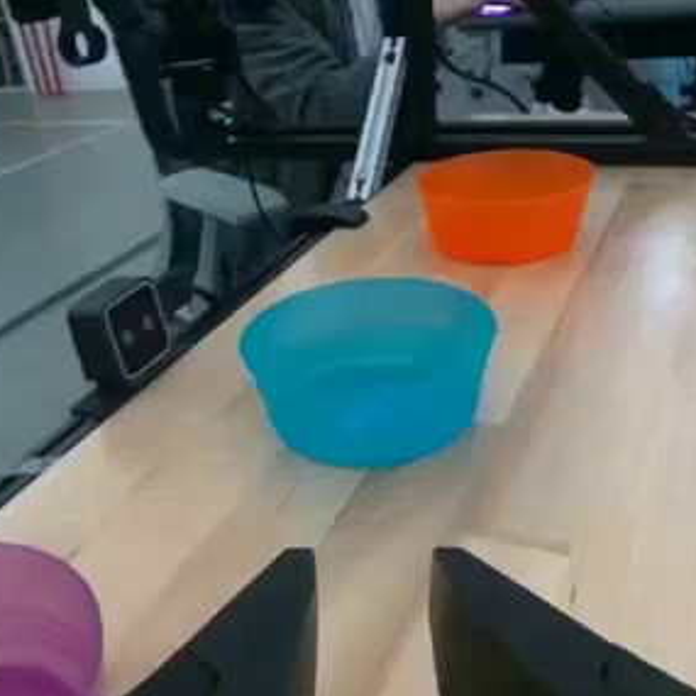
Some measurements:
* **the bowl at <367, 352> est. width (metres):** 0.10
